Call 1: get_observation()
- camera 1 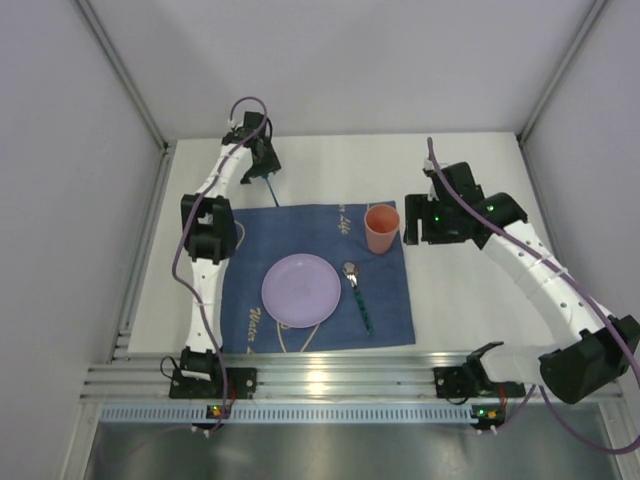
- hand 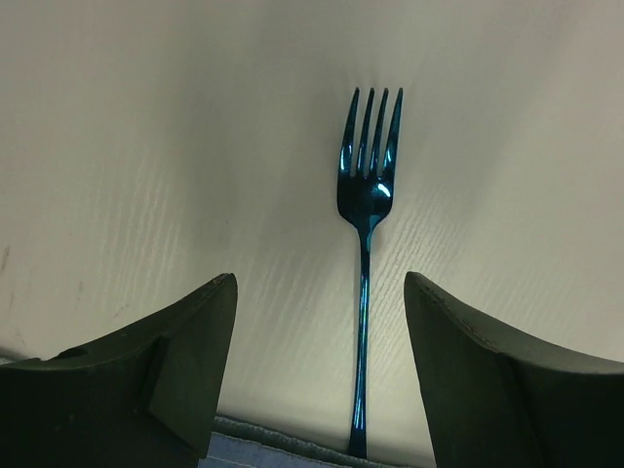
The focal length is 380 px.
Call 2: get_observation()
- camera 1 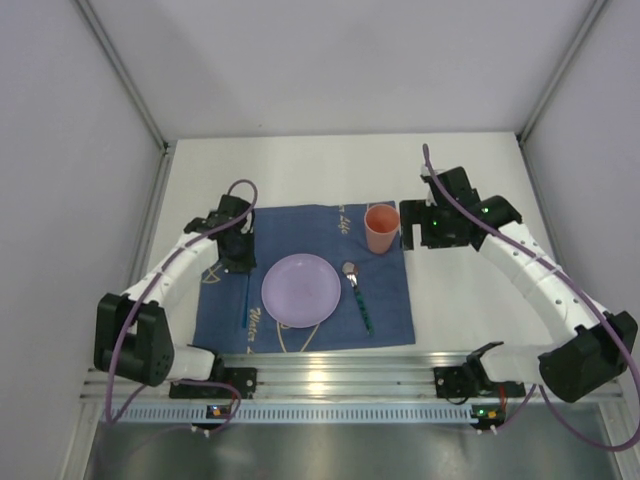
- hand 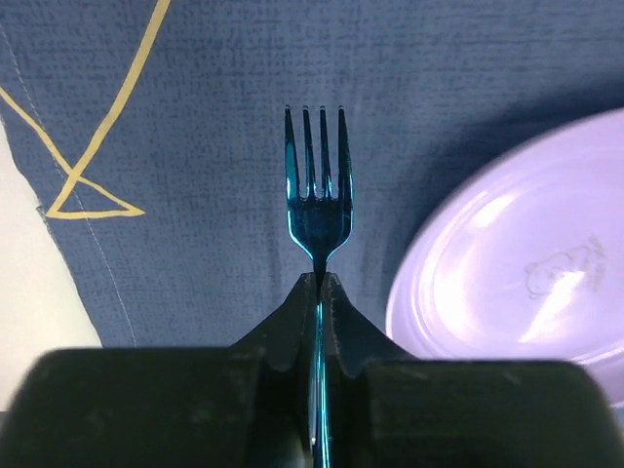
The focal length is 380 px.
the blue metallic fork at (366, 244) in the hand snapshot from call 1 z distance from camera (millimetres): 166
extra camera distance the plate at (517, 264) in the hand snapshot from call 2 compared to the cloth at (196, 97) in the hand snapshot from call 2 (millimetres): 47
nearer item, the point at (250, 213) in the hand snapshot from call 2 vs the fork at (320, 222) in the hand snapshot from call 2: fork at (320, 222) in the hand snapshot from call 2
